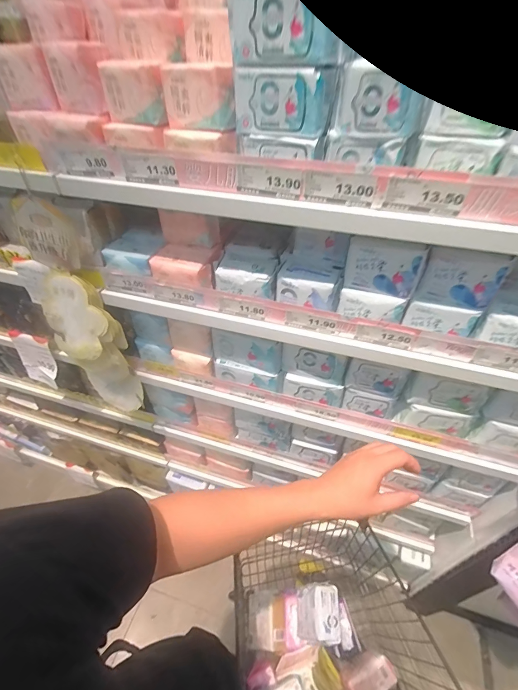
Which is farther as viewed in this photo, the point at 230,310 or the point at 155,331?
the point at 155,331

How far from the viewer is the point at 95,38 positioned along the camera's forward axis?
0.572 meters

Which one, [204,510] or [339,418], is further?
[339,418]

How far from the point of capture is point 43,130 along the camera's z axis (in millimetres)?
569

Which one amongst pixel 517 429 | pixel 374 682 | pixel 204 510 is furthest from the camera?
pixel 374 682

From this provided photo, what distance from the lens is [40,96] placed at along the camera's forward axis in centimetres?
57.4

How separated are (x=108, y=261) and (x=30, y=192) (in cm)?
19.3

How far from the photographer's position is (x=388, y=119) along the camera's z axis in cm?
39.4

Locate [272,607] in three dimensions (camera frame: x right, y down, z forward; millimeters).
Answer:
(34, 670, 864)

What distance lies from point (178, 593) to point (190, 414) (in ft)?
3.079

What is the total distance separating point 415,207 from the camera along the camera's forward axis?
0.429 metres

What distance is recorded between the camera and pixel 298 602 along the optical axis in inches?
33.65

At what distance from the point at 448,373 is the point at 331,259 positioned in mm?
294

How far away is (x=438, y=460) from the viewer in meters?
0.763

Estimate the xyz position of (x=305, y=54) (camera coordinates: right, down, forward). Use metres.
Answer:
(0.053, -0.330, 0.384)

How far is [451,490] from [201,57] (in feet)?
3.373

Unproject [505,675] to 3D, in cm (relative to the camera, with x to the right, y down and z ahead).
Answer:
(87.4, 117.7, 120.1)

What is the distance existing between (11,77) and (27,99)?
0.034 m

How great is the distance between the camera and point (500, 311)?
1.682ft

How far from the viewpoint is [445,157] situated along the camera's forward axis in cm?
40.7

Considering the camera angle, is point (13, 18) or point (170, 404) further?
point (170, 404)

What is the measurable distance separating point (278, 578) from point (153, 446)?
0.637 m

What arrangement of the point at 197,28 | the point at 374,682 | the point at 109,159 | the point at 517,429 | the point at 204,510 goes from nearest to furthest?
the point at 204,510, the point at 197,28, the point at 109,159, the point at 517,429, the point at 374,682
